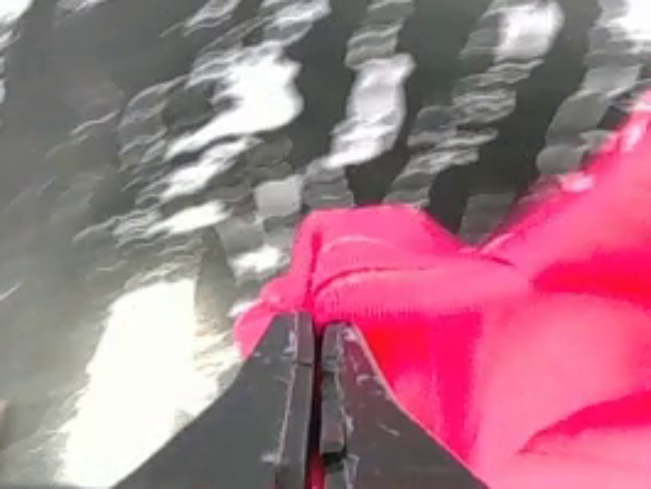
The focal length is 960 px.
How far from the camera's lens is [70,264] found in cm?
43.7

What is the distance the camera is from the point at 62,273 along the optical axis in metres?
0.437

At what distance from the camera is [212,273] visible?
436 mm

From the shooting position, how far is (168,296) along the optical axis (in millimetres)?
436

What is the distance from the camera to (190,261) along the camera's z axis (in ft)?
1.434

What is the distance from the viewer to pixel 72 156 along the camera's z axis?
0.442 meters

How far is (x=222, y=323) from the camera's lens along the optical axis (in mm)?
434

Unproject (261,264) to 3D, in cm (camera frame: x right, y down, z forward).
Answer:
(-2.9, 0.9, 43.7)

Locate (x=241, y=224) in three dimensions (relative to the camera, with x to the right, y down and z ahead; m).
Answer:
(-0.038, -0.009, 0.438)

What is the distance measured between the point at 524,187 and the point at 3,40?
0.827ft

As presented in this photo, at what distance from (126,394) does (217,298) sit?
5.9cm

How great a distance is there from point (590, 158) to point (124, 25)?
225 millimetres

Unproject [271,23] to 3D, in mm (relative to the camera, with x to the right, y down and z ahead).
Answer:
(-25, -104, 447)

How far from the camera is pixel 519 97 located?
1.451 ft

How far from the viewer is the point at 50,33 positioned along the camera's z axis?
1.469 feet

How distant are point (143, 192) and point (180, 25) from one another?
8.1 centimetres

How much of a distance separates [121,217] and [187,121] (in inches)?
2.11

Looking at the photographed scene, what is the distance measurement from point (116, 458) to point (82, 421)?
23mm
